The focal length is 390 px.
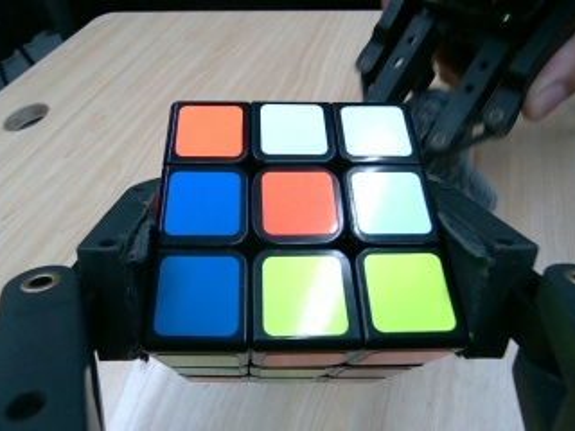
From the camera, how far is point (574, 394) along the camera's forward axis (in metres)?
0.056

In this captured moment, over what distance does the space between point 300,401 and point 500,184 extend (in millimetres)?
190

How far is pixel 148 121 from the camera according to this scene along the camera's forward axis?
36.5 centimetres

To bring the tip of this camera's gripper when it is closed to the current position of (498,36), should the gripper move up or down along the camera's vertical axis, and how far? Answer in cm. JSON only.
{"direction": "up", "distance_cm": 7.7}

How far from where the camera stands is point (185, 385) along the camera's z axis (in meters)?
0.200

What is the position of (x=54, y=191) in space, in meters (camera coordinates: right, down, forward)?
(-0.197, -0.021, 0.315)

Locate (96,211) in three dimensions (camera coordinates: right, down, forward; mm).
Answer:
(-149, -3, 293)

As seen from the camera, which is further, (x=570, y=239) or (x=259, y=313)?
(x=570, y=239)

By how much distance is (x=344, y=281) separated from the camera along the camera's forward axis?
82mm

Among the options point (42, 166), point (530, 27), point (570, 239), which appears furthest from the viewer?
point (42, 166)

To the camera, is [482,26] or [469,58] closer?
[482,26]

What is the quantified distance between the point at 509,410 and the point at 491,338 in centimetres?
13.0

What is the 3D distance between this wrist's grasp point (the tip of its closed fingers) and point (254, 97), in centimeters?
28.3

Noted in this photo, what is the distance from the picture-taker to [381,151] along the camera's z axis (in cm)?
9.8

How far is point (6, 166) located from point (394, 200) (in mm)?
388

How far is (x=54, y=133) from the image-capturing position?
0.373 m

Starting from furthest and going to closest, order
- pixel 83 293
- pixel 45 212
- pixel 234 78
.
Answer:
pixel 234 78 > pixel 45 212 > pixel 83 293

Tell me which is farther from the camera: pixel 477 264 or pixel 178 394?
pixel 178 394

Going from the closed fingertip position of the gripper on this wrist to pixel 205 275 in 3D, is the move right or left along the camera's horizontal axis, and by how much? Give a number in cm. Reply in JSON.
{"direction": "left", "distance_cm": 1.9}

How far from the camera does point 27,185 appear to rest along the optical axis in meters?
0.325

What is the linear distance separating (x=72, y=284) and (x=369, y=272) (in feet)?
0.191

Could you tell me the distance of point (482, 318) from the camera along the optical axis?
3.09 inches

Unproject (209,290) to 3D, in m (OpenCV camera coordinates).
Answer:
(-0.016, 0.015, 0.079)

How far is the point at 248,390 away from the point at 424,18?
0.646ft

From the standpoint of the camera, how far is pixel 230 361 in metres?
0.083

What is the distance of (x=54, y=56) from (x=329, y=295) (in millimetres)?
569

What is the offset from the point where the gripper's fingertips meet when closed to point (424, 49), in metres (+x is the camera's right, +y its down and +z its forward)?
(0.062, -0.079, 0.074)
